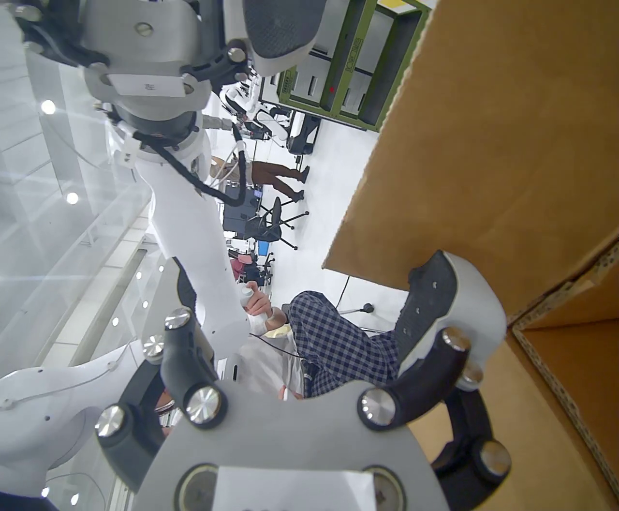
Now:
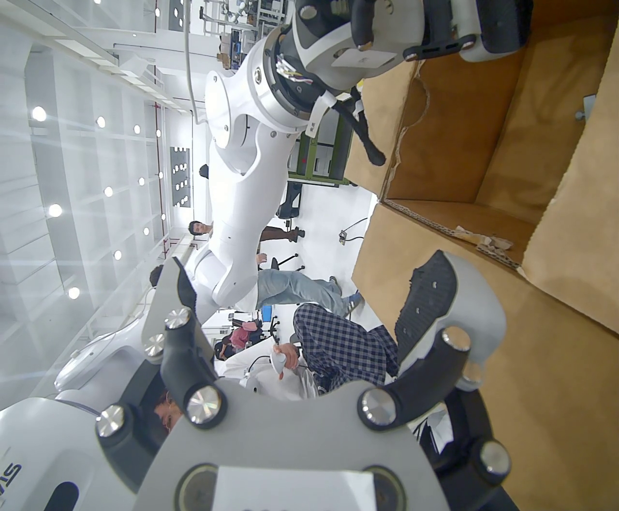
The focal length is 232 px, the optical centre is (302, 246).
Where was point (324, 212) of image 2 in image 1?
[345, 157]
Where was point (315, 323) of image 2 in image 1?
[313, 322]
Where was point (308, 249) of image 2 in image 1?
[316, 194]
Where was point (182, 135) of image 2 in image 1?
hidden
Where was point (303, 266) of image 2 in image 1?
[308, 212]
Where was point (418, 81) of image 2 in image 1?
out of view
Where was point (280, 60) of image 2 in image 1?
out of view
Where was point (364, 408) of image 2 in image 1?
on the gripper
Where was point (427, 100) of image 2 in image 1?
out of view
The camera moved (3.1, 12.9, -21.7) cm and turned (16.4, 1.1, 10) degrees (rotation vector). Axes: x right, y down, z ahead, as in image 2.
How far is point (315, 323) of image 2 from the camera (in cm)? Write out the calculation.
Same point in image 1: (313, 322)
Lens distortion: small
With the camera's turn undone = (313, 322) rotated by (-16.4, -1.1, -10) degrees = (331, 402)
Parallax in y = 402 − 323 = 79 px
Pixels from centre = 402 − 246 = 156 px
Depth = (focal length × move down − pixels from centre × move ahead) ÷ parallax = (232 × 12.9 − 156 × (-21.7)) ÷ 79 = (2992.8 − (-3385.2)) ÷ 79 = 6378 ÷ 79 = 80.7 cm
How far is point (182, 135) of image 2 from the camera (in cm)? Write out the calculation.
Same point in image 1: hidden, so can't triangulate
Depth by eye ≈ 558.9 cm
